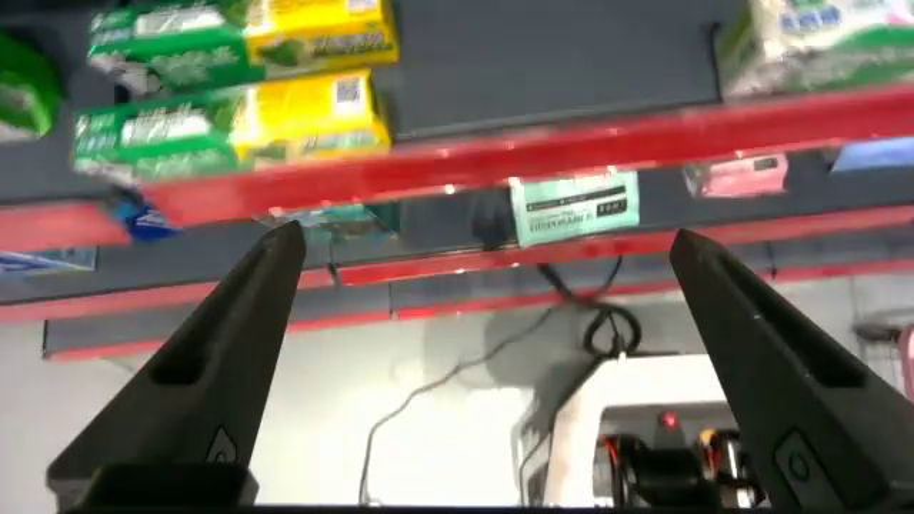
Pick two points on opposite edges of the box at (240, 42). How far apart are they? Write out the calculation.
Real size ≈ 18.7 cm
Edges: (88, 51), (395, 33)
Size in the image = √((395 - 88)² + (51 - 33)²) = 308 px
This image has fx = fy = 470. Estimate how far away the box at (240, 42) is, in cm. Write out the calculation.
Depth = focal length × real size / size in the image = 470 × 18.7 / 308 = 28.5 cm
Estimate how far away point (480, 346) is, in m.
1.17
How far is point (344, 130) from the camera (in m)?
0.27
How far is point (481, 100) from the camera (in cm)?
30.3
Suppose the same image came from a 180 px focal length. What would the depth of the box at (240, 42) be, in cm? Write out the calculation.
Depth = focal length × real size / size in the image = 180 × 18.7 / 308 = 10.9 cm
